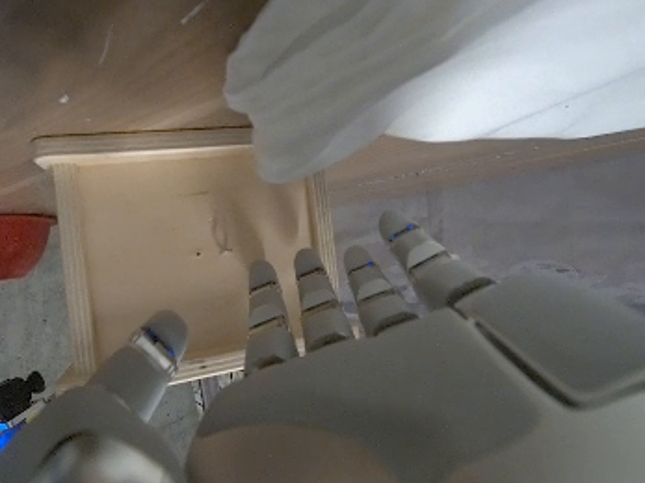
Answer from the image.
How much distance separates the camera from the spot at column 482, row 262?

Estimated at 0.707 m.

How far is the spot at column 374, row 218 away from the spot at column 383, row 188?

Roughly 0.186 m in a straight line.

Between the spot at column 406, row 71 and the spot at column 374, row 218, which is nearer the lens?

Going with the spot at column 406, row 71.

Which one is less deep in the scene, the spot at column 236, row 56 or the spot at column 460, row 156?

The spot at column 236, row 56 is the nearer one.

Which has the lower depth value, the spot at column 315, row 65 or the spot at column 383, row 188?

The nearer one is the spot at column 315, row 65.

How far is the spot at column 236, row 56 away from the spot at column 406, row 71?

Just about 0.050 m.

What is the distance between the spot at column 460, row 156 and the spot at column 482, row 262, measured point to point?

~0.336 m

